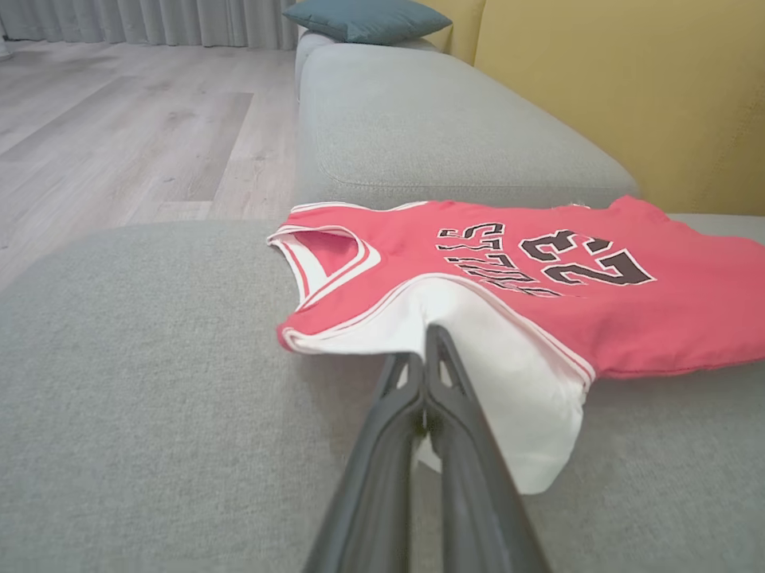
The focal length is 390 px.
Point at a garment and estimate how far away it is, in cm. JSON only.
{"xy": [426, 259], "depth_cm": 27.9}
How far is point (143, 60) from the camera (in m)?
2.341
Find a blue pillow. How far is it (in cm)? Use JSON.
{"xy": [384, 22], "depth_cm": 135.9}
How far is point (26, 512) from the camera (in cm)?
15.7
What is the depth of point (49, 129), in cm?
138.1
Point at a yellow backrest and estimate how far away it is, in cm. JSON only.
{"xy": [731, 92], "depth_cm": 54.5}
